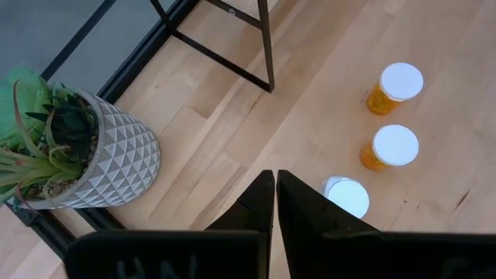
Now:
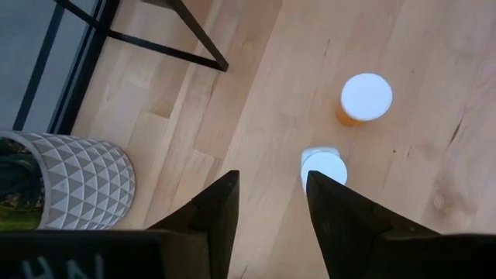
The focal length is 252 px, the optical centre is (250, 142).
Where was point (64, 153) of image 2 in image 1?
[118, 121]
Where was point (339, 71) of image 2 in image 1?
[370, 119]
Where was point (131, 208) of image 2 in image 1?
[147, 190]
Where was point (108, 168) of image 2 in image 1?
[144, 147]
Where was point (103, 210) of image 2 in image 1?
[128, 184]
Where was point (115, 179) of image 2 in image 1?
[146, 158]
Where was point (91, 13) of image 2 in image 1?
[166, 11]
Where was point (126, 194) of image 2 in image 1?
[150, 176]
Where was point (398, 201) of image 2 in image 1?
hidden
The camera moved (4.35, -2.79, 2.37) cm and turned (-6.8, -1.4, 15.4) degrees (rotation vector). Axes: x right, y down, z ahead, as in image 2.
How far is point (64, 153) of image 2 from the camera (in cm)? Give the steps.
In image 1: (118, 121)
Lens distortion: small
Corrected for the turn = (118, 121) rotated by (6.8, 1.4, -15.4) degrees = (120, 126)
Shift in x = 120 - 64 = 56 px
Pixels from centre = 120 - 250 = -130 px
Depth = (focal length · move right - pixels from centre · move ahead) / shift = (252 · 4.35 - (-130) · 2.37) / 56 = (1096.2 - (-308.1)) / 56 = 1404.3 / 56 = 25.1 cm
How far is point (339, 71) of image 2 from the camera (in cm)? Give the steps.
In image 1: (370, 119)
Lens distortion: small
Corrected for the turn = (370, 119) rotated by (6.8, 1.4, -15.4) degrees = (366, 55)
Shift in x = 366 - 339 = 27 px
Pixels from centre = 366 - 250 = 116 px
Depth = (focal length · move right - pixels from centre · move ahead) / shift = (252 · 4.35 - 116 · 2.37) / 27 = (1096.2 - 274.92) / 27 = 821.28 / 27 = 30.4 cm
